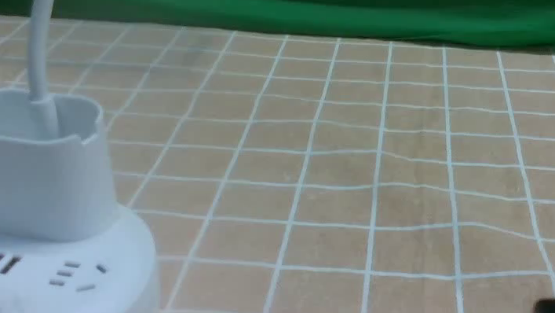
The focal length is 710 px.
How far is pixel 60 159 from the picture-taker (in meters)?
0.33

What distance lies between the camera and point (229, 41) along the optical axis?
23.52 inches

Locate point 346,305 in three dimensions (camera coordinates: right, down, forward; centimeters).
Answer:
(3.3, 7.1, 33.6)

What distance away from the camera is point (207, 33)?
61.2 cm

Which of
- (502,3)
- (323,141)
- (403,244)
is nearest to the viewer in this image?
(403,244)

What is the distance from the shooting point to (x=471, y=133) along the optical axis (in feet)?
1.51

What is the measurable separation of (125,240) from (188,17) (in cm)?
29.9

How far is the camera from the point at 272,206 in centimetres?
40.5

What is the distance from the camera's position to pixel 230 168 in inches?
17.35

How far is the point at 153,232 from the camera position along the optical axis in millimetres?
394

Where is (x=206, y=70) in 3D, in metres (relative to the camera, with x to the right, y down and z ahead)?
(-0.053, -0.065, 0.554)

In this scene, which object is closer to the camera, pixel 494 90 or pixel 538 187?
pixel 538 187

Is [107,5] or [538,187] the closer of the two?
[538,187]

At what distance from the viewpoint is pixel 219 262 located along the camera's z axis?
14.56 inches

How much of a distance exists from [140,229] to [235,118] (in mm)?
147

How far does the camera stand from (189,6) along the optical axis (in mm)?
604

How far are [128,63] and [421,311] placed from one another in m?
0.33

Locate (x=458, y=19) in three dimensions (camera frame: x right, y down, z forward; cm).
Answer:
(14.7, -11.2, 56.9)

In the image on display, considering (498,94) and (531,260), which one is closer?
(531,260)

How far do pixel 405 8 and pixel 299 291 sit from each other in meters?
0.31

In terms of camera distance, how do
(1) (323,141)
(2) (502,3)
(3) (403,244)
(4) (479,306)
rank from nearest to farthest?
(4) (479,306), (3) (403,244), (1) (323,141), (2) (502,3)

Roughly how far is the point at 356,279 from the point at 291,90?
204 mm

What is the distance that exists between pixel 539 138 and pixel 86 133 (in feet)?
0.91
